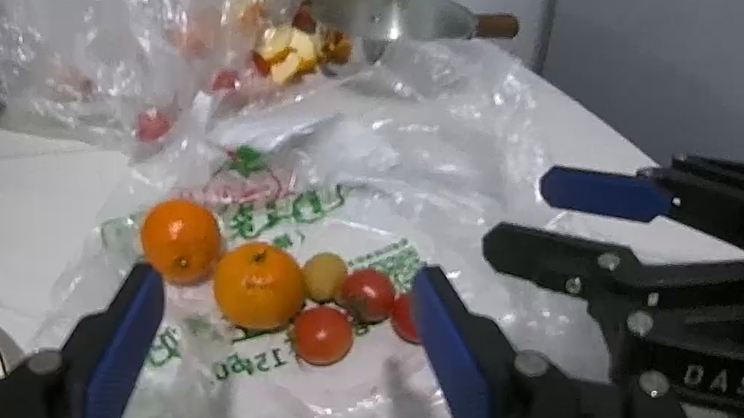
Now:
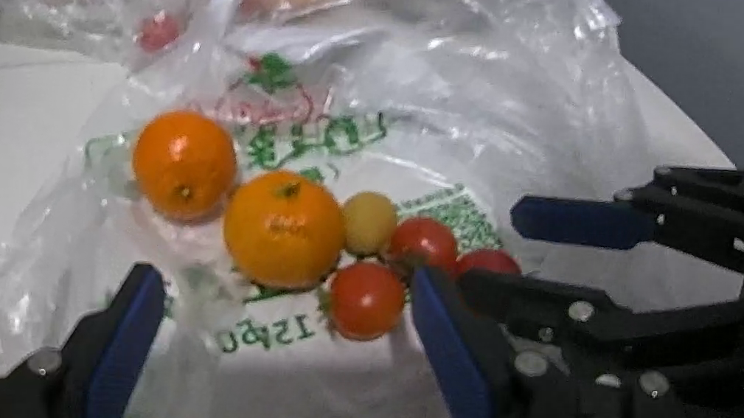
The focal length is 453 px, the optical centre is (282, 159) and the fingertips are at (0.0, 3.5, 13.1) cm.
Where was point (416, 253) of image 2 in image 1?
[359, 299]
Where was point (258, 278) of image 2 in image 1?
[241, 323]
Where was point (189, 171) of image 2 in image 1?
[185, 246]
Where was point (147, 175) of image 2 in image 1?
[152, 250]
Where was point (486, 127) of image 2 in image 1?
[426, 189]
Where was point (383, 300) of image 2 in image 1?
[335, 334]
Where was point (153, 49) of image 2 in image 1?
[149, 140]
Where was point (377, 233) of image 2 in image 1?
[331, 284]
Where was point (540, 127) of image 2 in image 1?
[472, 184]
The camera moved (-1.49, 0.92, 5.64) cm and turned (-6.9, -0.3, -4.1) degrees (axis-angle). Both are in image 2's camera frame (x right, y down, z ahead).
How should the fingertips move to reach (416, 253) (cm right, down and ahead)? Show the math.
Match in image 1: (359, 299)
Lens distortion: small
Corrected for the turn = (359, 299) rotated by (6.9, 0.3, 4.1) degrees = (351, 246)
Parallax in x = 351 − 416 = -65 px
Pixels from centre = 351 − 282 = 69 px
Depth = (focal length × move right − pixels from centre × move ahead) / parallax = (453 × (-1.49) − 69 × 5.64) / (-65) = (-674.97 − 389.16) / (-65) = -1064.13 / (-65) = 16.4 cm
Right of the camera ≈ 5.0 cm
Down from the camera ≈ 3.6 cm
Offset = (right, down, depth) − fingertips = (5.0, 3.6, 16.4) − (0.0, 3.5, 13.1) = (5.0, 0.1, 3.3) cm
Between the fingers? no
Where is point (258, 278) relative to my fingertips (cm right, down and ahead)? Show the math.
Match in image 1: (241, 323)
Lens distortion: too large to triangulate
Depth ≈ 15.8 cm
Right of the camera ≈ -0.9 cm
Down from the camera ≈ 4.3 cm
Offset = (right, down, depth) − fingertips = (-0.9, 4.3, 15.8) − (0.0, 3.5, 13.1) = (-0.9, 0.8, 2.7) cm
Between the fingers? no
